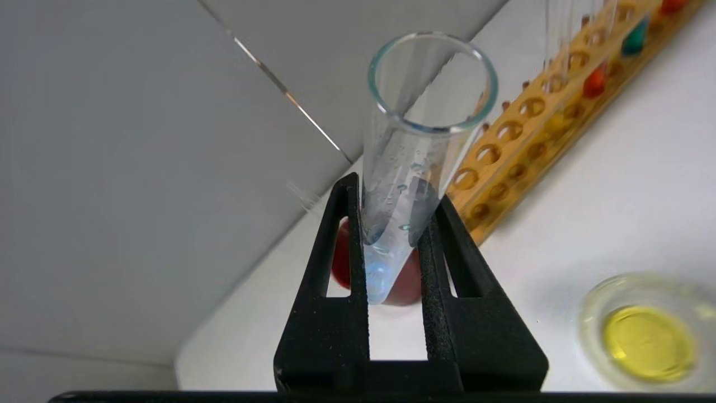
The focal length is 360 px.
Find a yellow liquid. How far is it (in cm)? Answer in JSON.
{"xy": [650, 345], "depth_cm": 27.9}
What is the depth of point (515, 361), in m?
0.066
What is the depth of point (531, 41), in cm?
46.5
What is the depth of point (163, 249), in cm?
43.3
